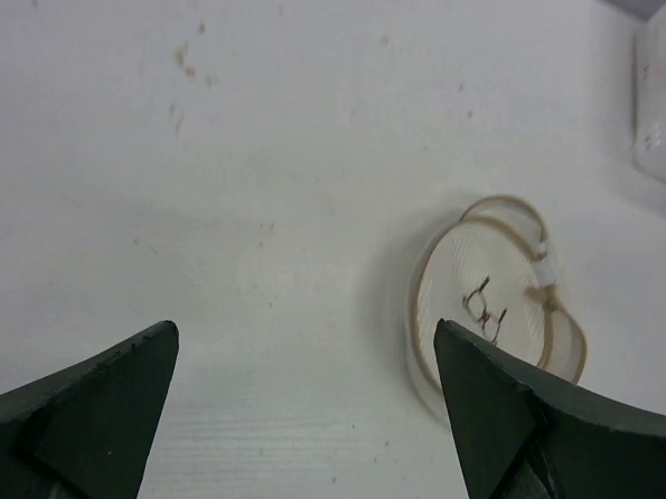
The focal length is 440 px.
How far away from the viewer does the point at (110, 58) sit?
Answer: about 30.1 cm
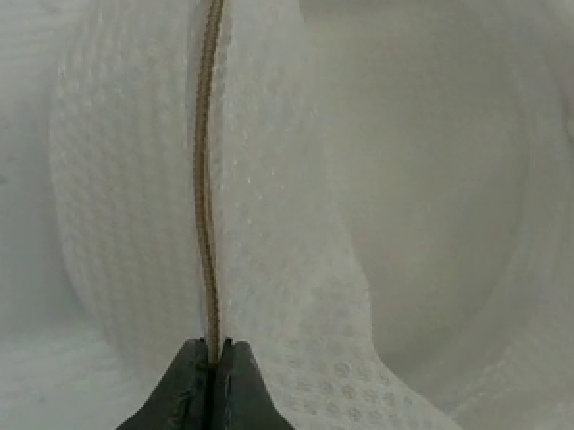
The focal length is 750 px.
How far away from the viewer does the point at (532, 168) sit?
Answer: about 24.6 cm
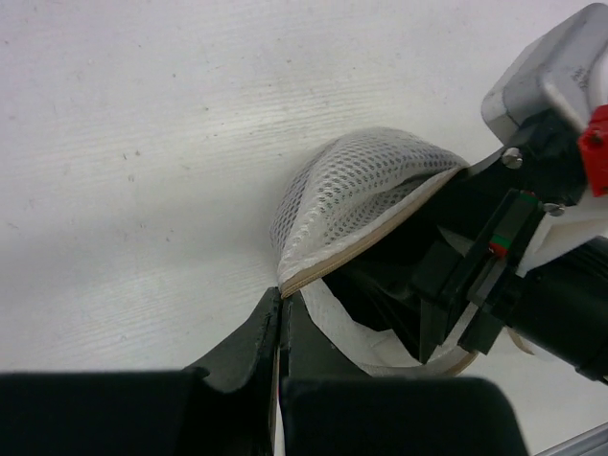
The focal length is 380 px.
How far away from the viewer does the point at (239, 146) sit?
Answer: about 25.2 cm
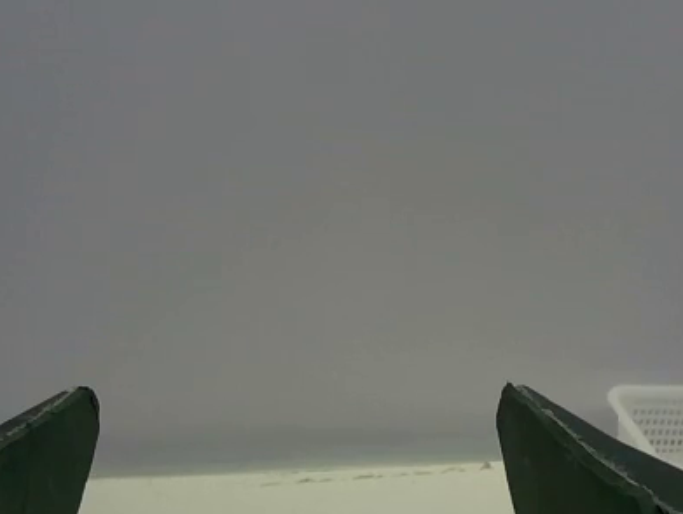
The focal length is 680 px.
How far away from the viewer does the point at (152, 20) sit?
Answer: about 58.9 cm
